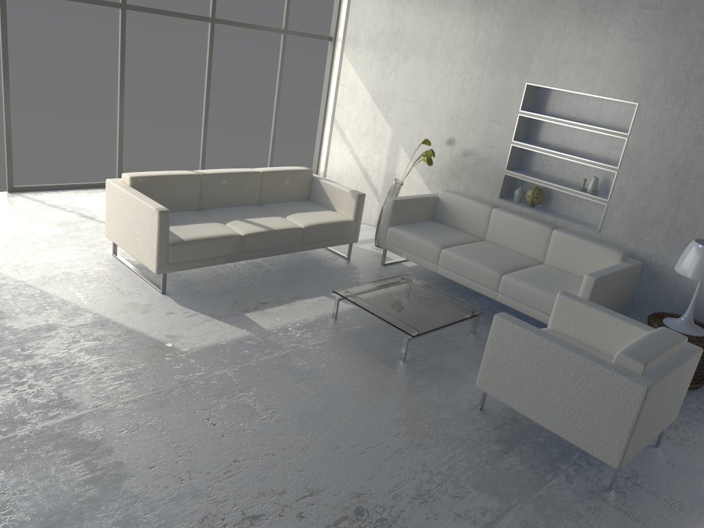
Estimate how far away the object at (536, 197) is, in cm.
517.8
